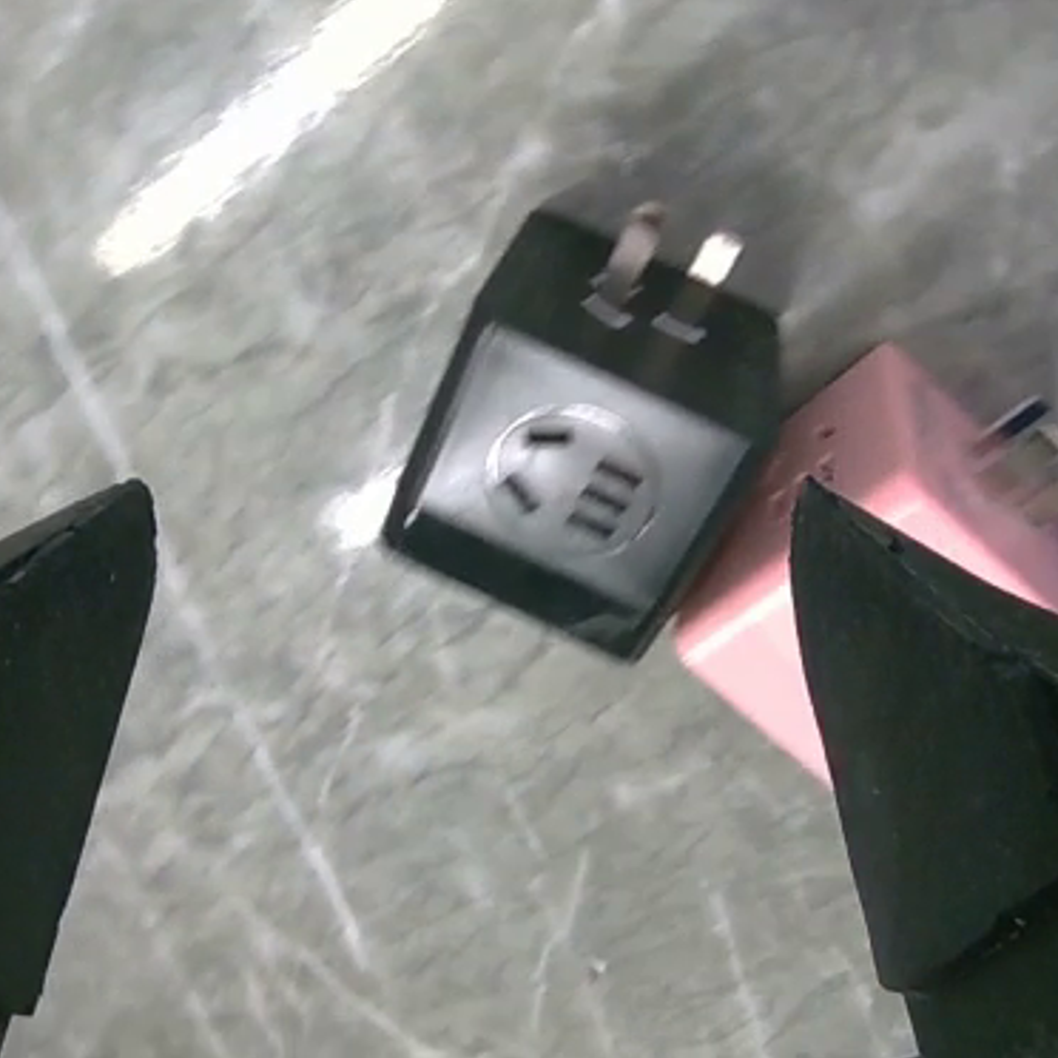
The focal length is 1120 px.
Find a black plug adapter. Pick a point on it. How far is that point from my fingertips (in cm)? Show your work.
Where the fingertips would meet: at (464, 514), depth ≈ 14.9 cm
Black plug adapter: at (601, 430), depth ≈ 19.7 cm
Ahead = object depth − fingertip depth = 19.7 − 14.9 = 4.8 cm
Right of the fingertips ≈ 2.2 cm
Down from the fingertips ≈ -0.9 cm
Straight-line distance = √(ahead² + right² + down²) = √(4.8² + 2.2² + (-0.9)²) = 5.4 cm
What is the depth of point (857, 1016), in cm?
33.9
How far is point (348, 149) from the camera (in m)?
0.249
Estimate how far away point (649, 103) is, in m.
0.230
